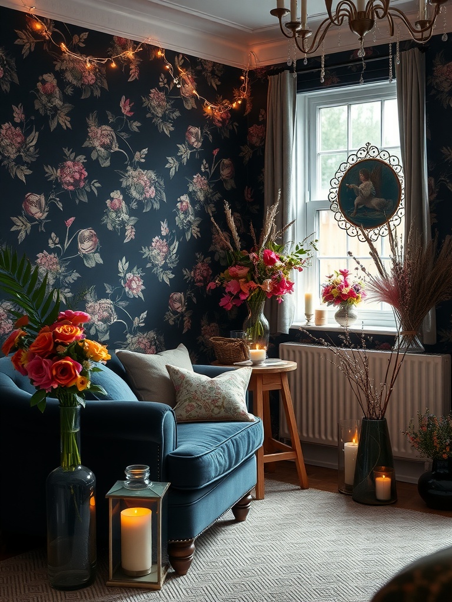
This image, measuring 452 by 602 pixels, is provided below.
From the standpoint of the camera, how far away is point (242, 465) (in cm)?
337

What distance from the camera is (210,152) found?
4.63 metres

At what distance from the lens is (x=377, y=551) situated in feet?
10.2

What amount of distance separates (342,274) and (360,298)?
0.63ft

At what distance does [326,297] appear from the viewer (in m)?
4.37

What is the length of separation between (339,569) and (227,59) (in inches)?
131

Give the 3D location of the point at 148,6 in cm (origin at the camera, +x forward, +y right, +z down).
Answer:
(398, -45, -172)

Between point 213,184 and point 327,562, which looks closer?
point 327,562

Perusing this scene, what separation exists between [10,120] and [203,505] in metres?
2.13

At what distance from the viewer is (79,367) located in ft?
8.77

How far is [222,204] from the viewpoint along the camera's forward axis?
474 centimetres

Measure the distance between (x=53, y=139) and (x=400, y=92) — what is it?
6.73 feet

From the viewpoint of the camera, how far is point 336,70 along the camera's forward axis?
14.6 feet

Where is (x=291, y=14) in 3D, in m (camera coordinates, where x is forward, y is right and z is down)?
(2.30, 0.22, -0.96)

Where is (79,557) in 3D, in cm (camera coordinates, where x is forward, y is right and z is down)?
(274, -59, 103)

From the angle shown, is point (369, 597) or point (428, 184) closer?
point (369, 597)

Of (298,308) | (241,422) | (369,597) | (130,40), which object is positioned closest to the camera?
(369,597)

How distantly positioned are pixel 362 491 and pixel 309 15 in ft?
9.35

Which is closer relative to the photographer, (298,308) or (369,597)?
(369,597)

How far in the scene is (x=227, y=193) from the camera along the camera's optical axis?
4.77 m

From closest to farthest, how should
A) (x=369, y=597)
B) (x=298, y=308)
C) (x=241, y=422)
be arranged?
(x=369, y=597), (x=241, y=422), (x=298, y=308)

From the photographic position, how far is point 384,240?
4.49 meters

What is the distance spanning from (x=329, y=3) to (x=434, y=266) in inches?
83.3
